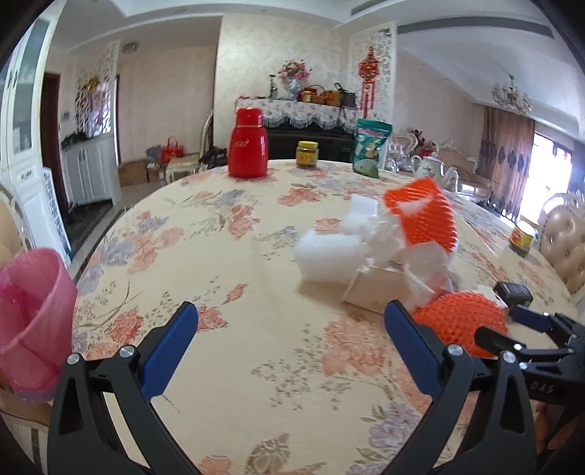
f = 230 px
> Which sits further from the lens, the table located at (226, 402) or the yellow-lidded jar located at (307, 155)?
The yellow-lidded jar
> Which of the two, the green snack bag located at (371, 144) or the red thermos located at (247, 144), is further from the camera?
The green snack bag
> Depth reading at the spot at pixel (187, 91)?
2917 mm
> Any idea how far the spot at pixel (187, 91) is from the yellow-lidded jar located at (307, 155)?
3531 mm
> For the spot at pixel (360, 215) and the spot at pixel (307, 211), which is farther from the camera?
The spot at pixel (307, 211)
